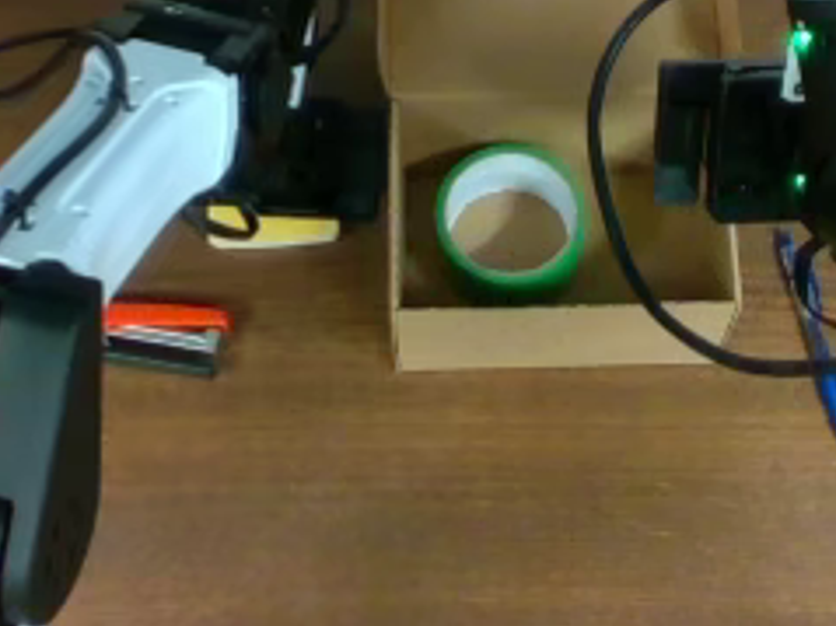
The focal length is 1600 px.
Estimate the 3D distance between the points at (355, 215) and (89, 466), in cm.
35.8
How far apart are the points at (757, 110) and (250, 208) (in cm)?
31.8
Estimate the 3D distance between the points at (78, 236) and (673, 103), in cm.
26.2
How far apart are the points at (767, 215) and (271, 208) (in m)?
0.302
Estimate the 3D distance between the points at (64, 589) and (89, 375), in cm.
8.2
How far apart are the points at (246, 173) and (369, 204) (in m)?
0.106
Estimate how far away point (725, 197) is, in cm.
67.6
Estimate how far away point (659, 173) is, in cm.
69.7
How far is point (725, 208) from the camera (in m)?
0.678
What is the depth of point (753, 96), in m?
0.660
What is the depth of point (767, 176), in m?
0.675
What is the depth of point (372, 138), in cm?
90.5
